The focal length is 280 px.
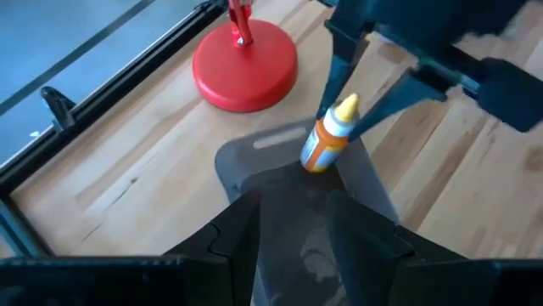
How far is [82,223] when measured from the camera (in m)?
0.323

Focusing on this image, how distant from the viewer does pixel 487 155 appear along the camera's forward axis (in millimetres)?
328

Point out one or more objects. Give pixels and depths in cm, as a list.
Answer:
- orange-yellow food coloring bottle (329, 135): 22.9 cm

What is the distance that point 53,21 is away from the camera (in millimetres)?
1695

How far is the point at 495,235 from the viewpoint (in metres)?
0.293

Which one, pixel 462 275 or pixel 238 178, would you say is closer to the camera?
pixel 462 275

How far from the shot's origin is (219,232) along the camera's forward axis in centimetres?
6.8

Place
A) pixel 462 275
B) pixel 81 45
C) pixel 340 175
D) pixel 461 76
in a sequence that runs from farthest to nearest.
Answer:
1. pixel 81 45
2. pixel 340 175
3. pixel 461 76
4. pixel 462 275

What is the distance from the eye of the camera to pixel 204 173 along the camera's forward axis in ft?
1.115

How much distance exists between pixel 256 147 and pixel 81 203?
22.5 centimetres

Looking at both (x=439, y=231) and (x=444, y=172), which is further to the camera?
(x=444, y=172)

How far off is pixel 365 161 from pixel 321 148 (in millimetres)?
103

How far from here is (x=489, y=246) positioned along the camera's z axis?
0.289 metres

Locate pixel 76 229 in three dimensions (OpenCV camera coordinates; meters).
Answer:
(-0.231, 0.088, 0.320)

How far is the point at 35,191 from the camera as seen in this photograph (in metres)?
0.342

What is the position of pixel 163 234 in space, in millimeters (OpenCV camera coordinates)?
(-126, 90, 313)

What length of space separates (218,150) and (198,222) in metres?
0.091

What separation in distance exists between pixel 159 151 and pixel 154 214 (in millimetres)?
81
